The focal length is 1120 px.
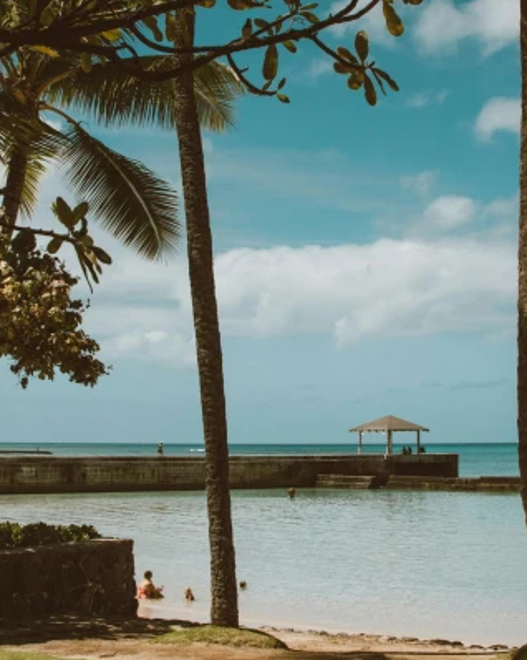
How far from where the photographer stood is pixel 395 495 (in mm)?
51251

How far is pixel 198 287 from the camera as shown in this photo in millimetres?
12234

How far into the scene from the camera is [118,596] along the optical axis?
14895 mm

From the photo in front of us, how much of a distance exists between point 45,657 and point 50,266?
5.42m

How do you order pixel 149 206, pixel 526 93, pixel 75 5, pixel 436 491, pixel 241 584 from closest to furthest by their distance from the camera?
pixel 75 5 → pixel 526 93 → pixel 149 206 → pixel 241 584 → pixel 436 491

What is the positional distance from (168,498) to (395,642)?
3482cm

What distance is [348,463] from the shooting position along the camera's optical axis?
194 feet

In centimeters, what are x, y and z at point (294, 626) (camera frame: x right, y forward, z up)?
(48, 1773, -455)

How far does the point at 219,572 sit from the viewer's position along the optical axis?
12.3 metres

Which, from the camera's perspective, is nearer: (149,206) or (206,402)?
(206,402)

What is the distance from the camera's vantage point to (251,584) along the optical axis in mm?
22681

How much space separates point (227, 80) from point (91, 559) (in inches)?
320

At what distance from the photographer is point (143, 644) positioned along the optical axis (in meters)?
11.6

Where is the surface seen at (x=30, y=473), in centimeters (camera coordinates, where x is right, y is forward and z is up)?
(-1020, 5025, -624)

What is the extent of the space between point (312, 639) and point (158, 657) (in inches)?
166

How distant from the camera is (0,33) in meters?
3.82

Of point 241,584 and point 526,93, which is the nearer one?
point 526,93

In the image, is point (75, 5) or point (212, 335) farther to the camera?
point (212, 335)

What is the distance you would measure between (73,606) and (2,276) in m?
4.27

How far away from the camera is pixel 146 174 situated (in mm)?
18990

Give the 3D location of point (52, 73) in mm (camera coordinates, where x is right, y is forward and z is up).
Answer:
(-2881, 15173, 3490)

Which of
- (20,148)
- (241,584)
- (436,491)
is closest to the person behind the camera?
(20,148)

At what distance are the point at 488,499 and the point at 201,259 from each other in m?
37.8
